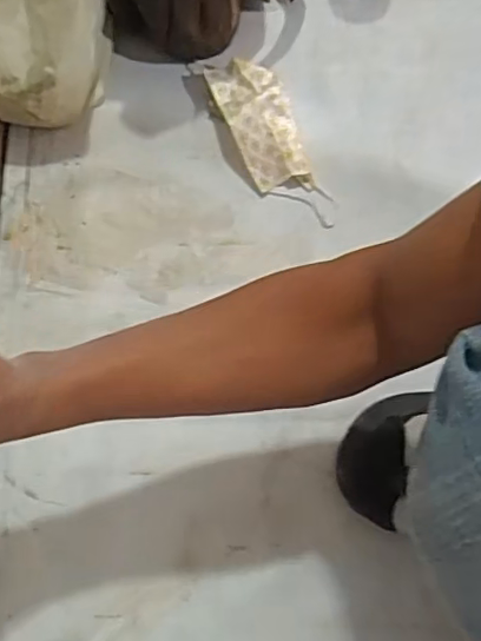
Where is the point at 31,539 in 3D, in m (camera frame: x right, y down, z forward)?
(-0.181, 0.188, 0.569)

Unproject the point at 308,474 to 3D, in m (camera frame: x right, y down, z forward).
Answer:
(0.056, 0.132, 0.598)

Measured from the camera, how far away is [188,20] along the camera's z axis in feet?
2.23

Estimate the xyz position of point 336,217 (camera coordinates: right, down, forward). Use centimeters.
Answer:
(9.5, -10.5, 69.8)

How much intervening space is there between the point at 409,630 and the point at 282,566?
0.11 metres

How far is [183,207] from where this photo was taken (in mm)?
697

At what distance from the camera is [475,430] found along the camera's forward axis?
0.21 m

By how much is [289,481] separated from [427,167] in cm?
35.3

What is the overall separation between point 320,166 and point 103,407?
1.304 feet

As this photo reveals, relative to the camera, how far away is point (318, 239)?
690 mm

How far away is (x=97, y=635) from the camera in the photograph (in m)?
0.54

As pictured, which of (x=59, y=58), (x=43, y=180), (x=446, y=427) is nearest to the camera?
(x=446, y=427)

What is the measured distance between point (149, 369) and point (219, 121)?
0.41 metres

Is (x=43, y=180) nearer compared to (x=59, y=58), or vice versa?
(x=59, y=58)

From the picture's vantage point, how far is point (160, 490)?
590 millimetres

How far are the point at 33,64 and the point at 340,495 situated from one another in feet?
1.60

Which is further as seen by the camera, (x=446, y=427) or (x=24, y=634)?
(x=24, y=634)

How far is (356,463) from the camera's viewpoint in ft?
1.88

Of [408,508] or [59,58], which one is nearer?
[408,508]

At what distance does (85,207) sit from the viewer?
0.69 meters

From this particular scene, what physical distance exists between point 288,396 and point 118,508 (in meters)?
0.23

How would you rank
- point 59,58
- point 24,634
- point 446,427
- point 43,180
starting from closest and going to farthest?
point 446,427
point 24,634
point 59,58
point 43,180

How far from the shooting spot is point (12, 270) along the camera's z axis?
66.2 centimetres
